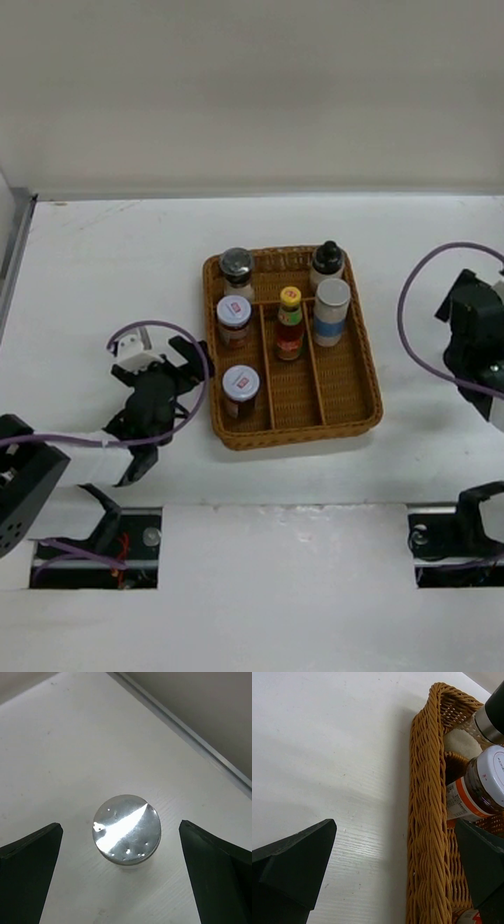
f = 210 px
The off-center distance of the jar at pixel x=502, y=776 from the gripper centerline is 4 inches right.
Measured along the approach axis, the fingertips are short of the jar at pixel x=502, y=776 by 2 inches.
